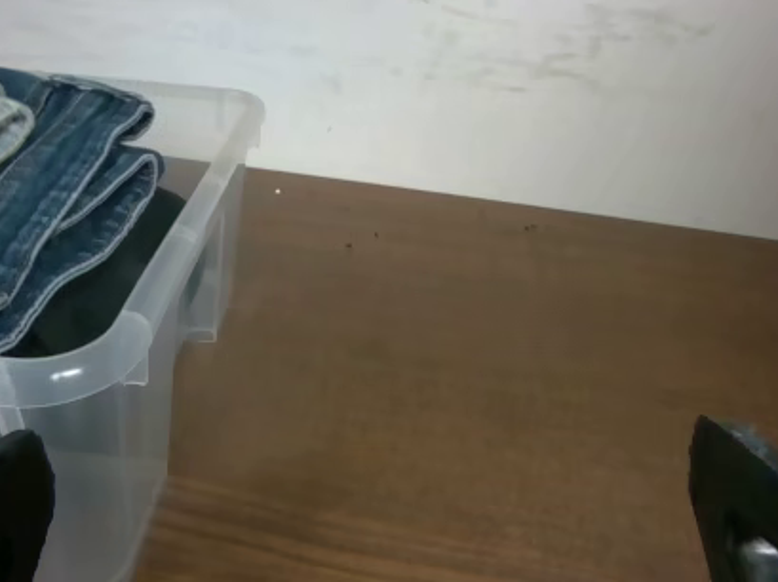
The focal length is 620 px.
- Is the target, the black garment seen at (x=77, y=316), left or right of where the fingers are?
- left
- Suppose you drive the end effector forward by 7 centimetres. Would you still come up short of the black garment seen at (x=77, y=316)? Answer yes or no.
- yes
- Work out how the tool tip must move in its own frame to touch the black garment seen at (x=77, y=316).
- 11.1 centimetres to the left, 6.4 centimetres down and 14.4 centimetres forward
